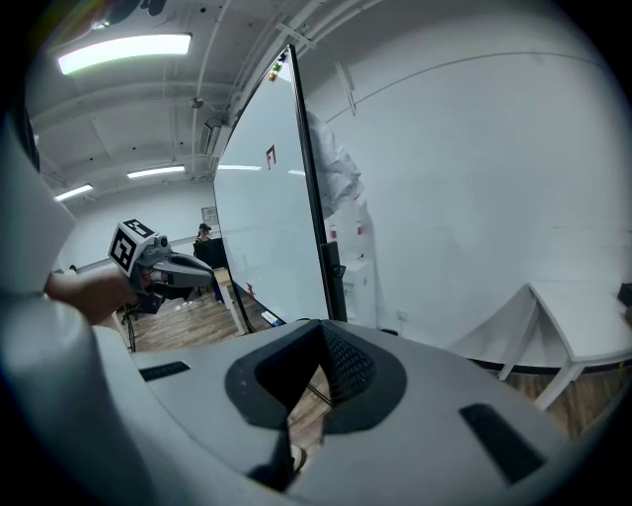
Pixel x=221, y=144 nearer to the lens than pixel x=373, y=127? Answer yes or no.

No.

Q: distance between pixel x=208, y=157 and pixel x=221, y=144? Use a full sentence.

Measured point to point, pixel x=208, y=157 and pixel x=221, y=144 are 1.02 metres apart.

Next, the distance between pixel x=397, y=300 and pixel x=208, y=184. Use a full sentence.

The 3D distance between pixel x=397, y=300 and pixel x=208, y=184 comes to 5.29 metres.

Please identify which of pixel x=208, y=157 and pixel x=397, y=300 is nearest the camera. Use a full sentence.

Weighing pixel x=208, y=157 against pixel x=397, y=300 for camera distance, the nearer is pixel x=397, y=300.

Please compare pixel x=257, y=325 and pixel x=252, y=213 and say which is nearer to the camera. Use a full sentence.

For pixel x=257, y=325 versus pixel x=252, y=213, closer to the camera is pixel x=252, y=213.

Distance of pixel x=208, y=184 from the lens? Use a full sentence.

Relative to the camera, pixel x=208, y=184 sits at a depth of 3.67 metres.

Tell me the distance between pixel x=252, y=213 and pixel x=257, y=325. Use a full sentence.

The segment joining pixel x=252, y=213 and pixel x=257, y=325 has a length of 1.86 metres.

